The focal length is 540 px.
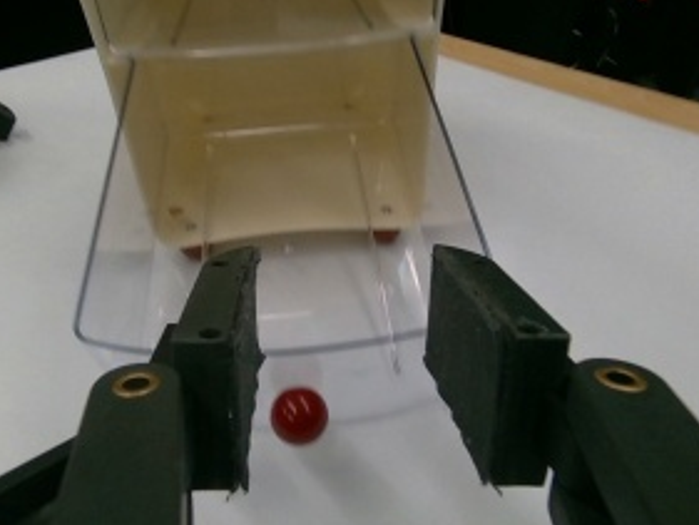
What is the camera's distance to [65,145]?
0.357m

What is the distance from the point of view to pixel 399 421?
192mm

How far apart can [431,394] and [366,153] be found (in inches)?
6.36

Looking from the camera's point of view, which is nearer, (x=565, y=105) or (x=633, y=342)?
(x=633, y=342)

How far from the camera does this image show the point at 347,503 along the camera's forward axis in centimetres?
16.9

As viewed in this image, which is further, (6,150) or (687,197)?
(6,150)

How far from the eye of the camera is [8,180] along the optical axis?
1.058 feet

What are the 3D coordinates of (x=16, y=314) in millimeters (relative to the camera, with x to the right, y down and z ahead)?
(-150, 24, 230)

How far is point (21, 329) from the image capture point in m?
0.224

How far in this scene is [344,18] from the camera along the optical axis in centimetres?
21.6

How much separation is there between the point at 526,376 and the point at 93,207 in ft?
0.935

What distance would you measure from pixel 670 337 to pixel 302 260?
15.6cm

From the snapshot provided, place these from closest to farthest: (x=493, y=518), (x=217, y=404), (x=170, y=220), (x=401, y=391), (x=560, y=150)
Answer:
(x=217, y=404)
(x=493, y=518)
(x=401, y=391)
(x=170, y=220)
(x=560, y=150)

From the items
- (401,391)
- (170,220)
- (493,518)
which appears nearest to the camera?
(493,518)

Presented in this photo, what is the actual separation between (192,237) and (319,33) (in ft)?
0.358

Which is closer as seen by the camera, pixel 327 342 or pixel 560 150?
pixel 327 342

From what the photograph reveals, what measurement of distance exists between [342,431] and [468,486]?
0.044m

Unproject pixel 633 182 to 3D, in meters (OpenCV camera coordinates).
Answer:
(0.157, -0.044, 0.315)

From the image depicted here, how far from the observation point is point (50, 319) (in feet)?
0.750

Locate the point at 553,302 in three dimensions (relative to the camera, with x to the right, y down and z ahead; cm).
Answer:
(8.6, 1.7, 23.9)

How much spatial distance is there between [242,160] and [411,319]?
0.146 meters

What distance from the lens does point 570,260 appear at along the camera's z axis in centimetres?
26.2

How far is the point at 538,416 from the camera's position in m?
0.076
